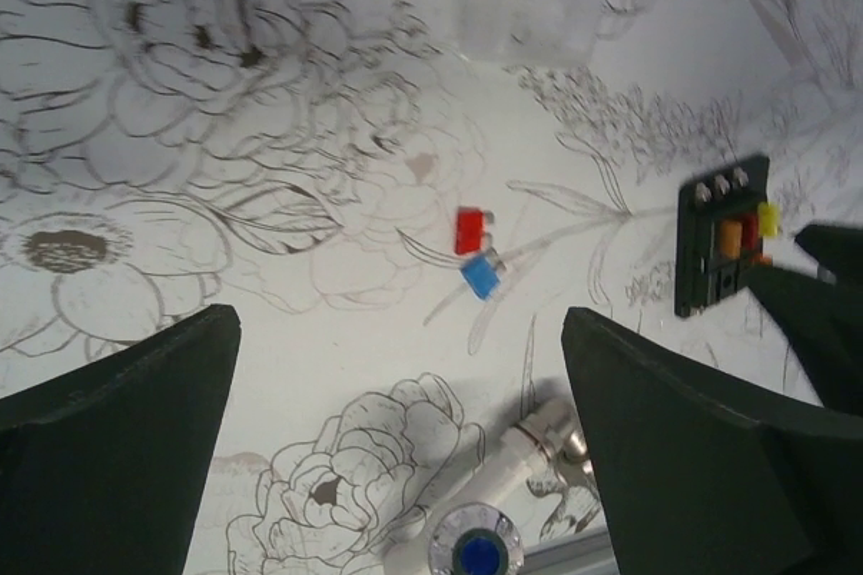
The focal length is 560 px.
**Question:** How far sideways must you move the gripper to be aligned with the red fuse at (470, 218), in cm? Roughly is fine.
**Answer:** right: 3 centimeters

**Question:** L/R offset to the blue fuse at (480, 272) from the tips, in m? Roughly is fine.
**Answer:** right: 0.04 meters

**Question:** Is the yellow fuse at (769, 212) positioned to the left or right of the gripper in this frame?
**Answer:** right

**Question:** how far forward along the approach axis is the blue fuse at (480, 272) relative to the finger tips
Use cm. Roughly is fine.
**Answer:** 7 centimeters

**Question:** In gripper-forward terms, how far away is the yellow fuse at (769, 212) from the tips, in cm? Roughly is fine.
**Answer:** 13 centimeters

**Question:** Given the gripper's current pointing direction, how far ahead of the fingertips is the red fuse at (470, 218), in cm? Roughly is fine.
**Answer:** 8 centimeters

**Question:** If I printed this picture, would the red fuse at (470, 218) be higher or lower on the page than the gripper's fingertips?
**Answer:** higher

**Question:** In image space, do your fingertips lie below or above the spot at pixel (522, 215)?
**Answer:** below

